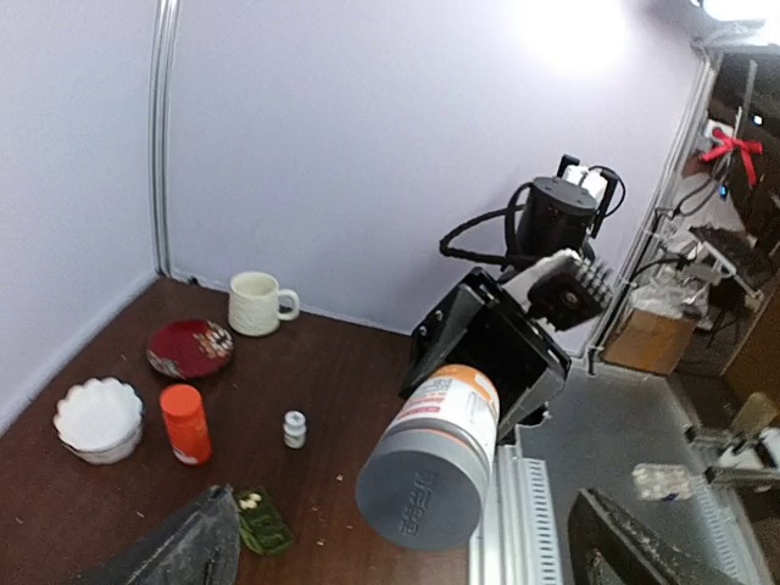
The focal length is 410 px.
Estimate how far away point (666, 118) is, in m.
0.604
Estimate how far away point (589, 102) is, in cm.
61.8
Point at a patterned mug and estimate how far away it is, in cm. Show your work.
Pixel: (256, 316)
Edges: (229, 304), (299, 304)
Size in pixels = 299 − 229 = 70 px
Actual size ≈ 13.2 cm
Distance = focal length × actual size ÷ size in pixels = 410 × 13.2 ÷ 70 = 77.3 cm
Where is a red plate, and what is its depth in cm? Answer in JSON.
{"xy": [193, 347], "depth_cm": 65.7}
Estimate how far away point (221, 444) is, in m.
0.519
